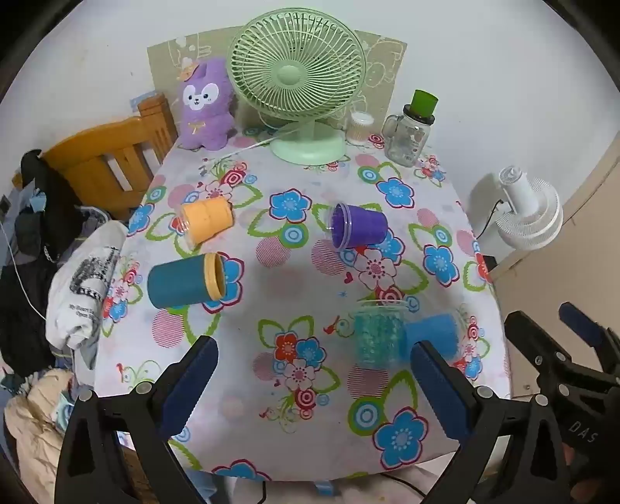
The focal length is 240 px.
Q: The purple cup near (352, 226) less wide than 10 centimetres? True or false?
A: True.
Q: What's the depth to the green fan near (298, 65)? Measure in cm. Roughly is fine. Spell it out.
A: Twenty-four centimetres.
